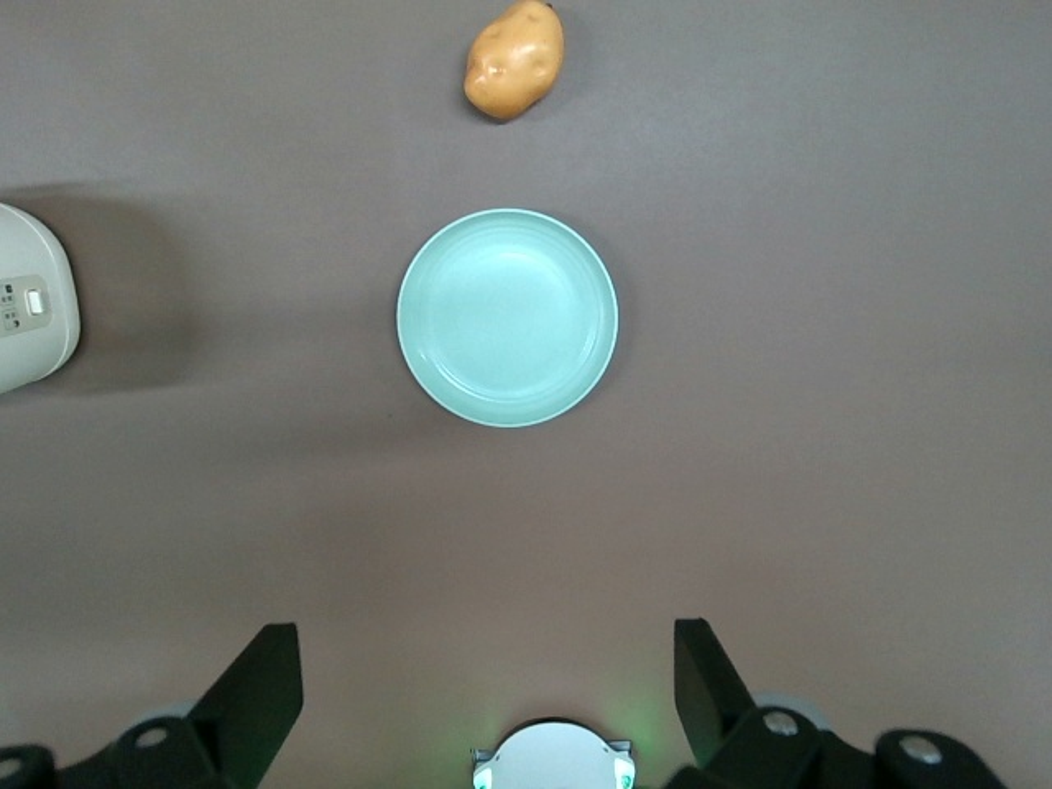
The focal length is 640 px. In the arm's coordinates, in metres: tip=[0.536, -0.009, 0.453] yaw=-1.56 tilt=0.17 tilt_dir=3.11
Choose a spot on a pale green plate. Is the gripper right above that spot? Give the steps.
Pale green plate: pixel (507, 318)
Where the gripper would land: (527, 313)
Gap right in the picture ≈ -0.018 m
Gap up in the picture ≈ -0.005 m
Picture right, in the arm's axes = (cos(yaw), sin(yaw)) = (cos(-1.56), sin(-1.56)) = (0.011, -1.000)
Picture up, in the arm's axes = (-sin(yaw), cos(yaw)) = (1.000, 0.011)
Move = gap right × picture right + gap up × picture up = -0.018 × (0.011, -1.000) + (-0.005) × (1.000, 0.011) = (-0.005, 0.018) m
New position = tip + move = (0.536, -0.009) + (-0.005, 0.018) = (0.531, 0.009) m
Distance to move = √((-0.005)² + 0.018²) = 0.019 m
Lined up (within 0.02 m)? 0.019 < 0.02, so yes
